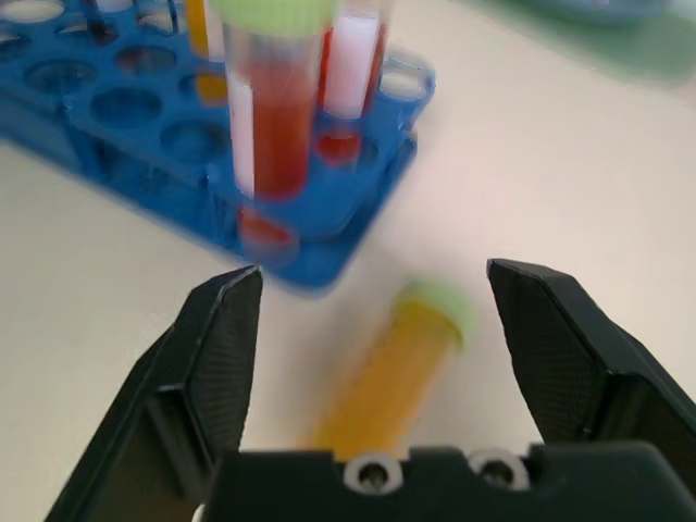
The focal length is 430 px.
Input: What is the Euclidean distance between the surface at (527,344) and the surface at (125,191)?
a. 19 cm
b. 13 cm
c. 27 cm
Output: a. 19 cm
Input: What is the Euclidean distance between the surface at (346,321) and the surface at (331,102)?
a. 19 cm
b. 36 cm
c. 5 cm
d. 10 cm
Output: d. 10 cm
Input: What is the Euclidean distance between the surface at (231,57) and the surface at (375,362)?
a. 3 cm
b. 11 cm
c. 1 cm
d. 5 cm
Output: b. 11 cm
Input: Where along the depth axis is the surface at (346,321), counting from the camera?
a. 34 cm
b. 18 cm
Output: b. 18 cm
